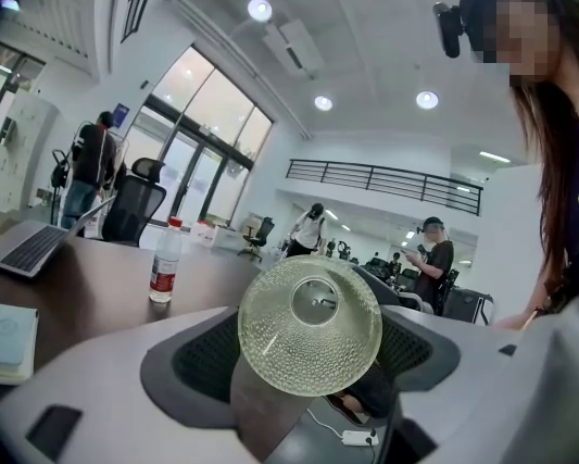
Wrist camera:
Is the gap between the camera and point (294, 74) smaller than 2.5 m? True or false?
False.
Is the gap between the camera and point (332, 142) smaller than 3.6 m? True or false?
False.
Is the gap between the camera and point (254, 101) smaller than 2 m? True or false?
False.
